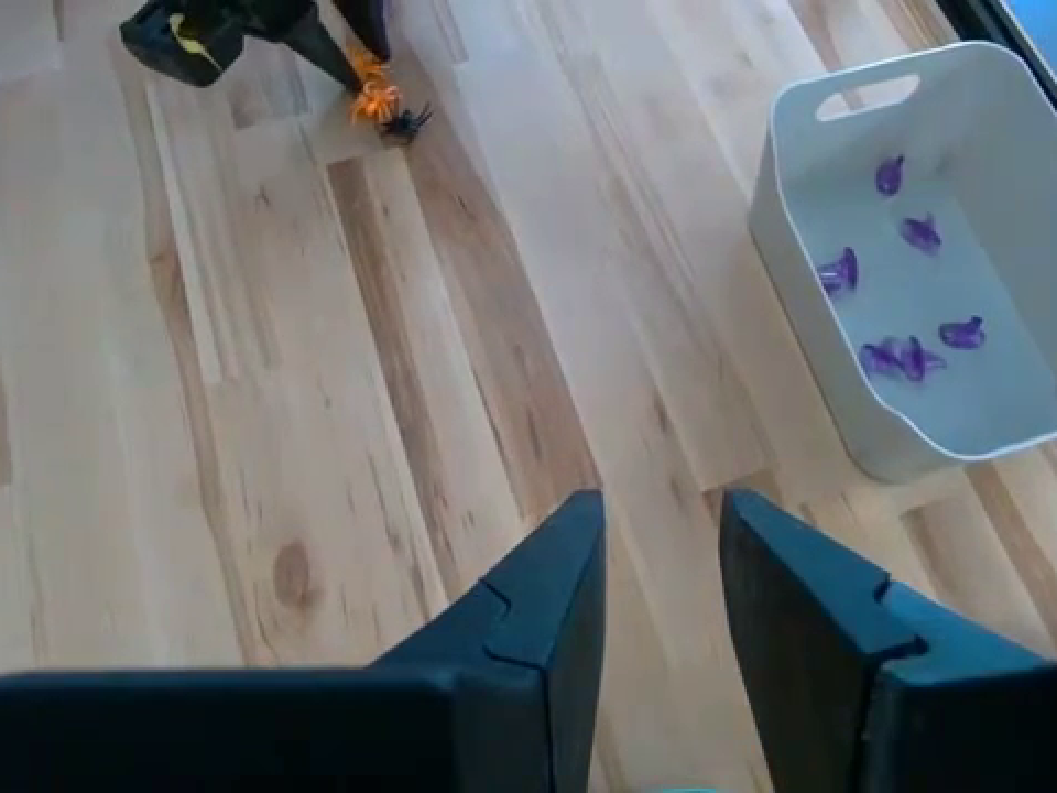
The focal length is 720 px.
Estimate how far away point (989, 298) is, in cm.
39.4
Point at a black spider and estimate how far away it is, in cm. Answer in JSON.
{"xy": [408, 122], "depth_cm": 41.9}
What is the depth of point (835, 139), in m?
0.383
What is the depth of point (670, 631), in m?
0.336
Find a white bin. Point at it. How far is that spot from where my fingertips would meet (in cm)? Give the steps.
Where the fingertips would meet: pixel (674, 518), depth ≈ 10.9 cm
White bin: pixel (1040, 265), depth ≈ 37.0 cm
Ahead = object depth - fingertip depth = 37.0 - 10.9 = 26.1 cm
Right of the fingertips ≈ 21.6 cm
Down from the fingertips ≈ -8.7 cm
Distance = sqrt(ahead^2 + right^2 + down^2) = sqrt(26.1^2 + 21.6^2 + (-8.7)^2) = 35.0 cm
